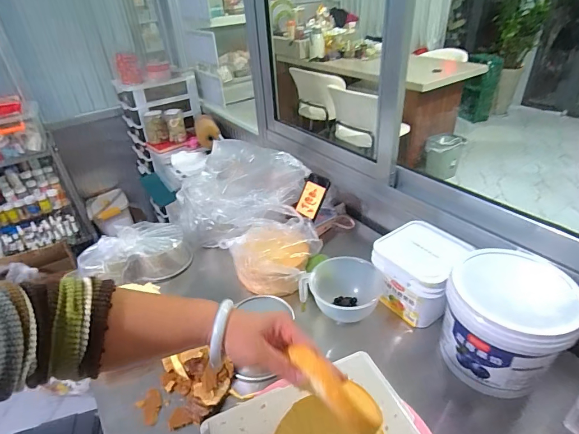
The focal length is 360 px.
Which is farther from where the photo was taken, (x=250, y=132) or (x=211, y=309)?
(x=250, y=132)

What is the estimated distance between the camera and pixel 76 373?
1.251 ft

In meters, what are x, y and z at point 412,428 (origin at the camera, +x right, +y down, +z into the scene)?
(0.163, 0.280, 0.472)

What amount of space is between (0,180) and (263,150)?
1376 mm

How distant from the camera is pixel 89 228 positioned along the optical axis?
1666 mm

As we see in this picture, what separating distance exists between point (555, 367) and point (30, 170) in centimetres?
202.3

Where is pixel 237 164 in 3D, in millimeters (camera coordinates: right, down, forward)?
(-152, -153, 1030)

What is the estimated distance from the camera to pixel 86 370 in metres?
0.380

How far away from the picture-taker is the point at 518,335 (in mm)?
559

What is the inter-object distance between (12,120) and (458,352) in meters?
1.678

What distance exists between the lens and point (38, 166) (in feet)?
5.451

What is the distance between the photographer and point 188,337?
40.8 cm

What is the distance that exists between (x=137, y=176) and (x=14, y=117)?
2.254ft

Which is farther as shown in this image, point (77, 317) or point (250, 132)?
point (250, 132)

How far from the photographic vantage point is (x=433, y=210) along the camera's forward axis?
91.3 cm

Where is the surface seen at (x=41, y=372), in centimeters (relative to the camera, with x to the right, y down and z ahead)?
(-25.4, 15.9, 36.4)

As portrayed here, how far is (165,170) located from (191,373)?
1016 mm

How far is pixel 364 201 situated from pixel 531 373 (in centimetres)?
60.6

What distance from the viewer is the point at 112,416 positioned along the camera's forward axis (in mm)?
636

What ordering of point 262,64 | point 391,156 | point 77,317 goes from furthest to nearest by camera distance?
point 262,64 → point 391,156 → point 77,317

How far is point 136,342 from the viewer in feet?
1.285

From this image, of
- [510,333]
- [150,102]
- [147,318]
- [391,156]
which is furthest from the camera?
[150,102]

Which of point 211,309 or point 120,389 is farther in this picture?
point 120,389
